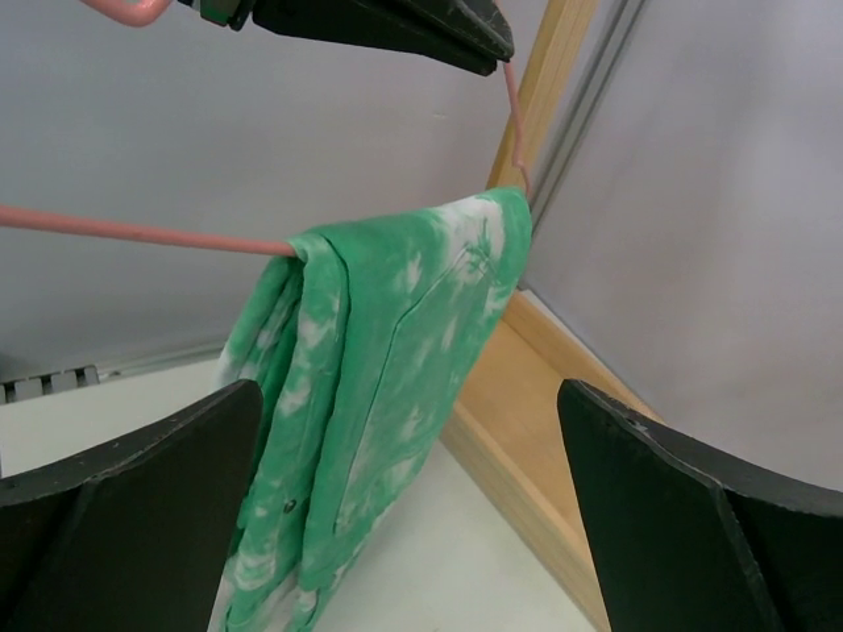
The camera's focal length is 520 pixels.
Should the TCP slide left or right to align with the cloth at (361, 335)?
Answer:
For alignment with the cloth, the direction of travel is left.
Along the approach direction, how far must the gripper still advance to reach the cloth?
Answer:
Looking down the gripper's axis, the fingertips are behind the cloth by 5.7 cm.
